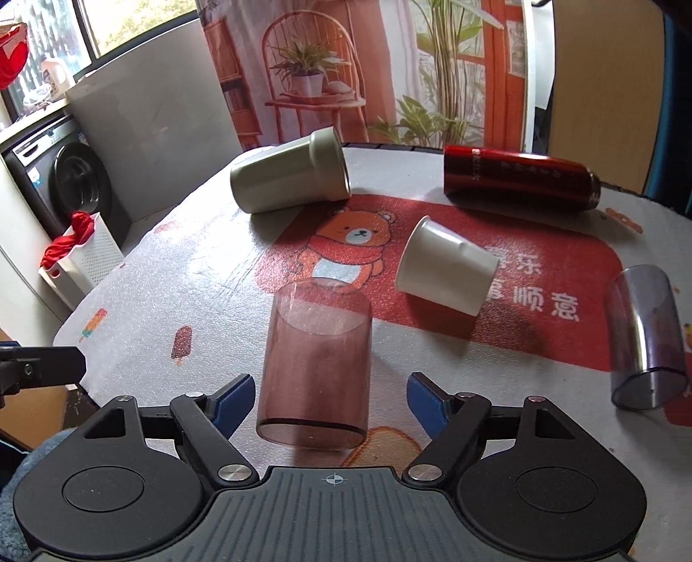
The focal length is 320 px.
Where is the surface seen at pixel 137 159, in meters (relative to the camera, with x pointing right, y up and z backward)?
(-1.095, 0.795, -1.425)

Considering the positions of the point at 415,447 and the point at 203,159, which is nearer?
the point at 415,447

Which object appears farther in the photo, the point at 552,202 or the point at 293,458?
the point at 552,202

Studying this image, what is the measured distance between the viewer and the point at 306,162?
0.33 meters

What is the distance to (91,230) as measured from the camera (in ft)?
3.15

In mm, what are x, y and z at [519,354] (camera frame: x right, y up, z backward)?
(138, -39, -210)

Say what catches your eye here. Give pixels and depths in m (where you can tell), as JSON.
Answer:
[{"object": "white paper cup", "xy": [445, 268], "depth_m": 0.215}, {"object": "smoky grey cup", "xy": [644, 333]}, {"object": "green mug", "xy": [289, 175], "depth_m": 0.338}, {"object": "red bottle", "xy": [519, 177], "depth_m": 0.291}, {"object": "pink translucent cup", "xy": [315, 367]}]

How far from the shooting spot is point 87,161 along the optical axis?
46.56 inches

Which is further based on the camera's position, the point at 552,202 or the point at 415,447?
the point at 552,202

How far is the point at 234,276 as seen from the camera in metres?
0.32

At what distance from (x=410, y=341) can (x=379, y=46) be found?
34.48 inches

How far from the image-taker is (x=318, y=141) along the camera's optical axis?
0.32 meters

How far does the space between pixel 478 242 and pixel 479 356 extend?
0.13m

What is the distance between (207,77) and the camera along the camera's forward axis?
4.019ft

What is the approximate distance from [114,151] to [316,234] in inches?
68.10

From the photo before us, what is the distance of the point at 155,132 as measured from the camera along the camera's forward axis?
1.36 metres

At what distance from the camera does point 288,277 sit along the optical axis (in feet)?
1.01

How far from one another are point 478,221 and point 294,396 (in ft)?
0.92
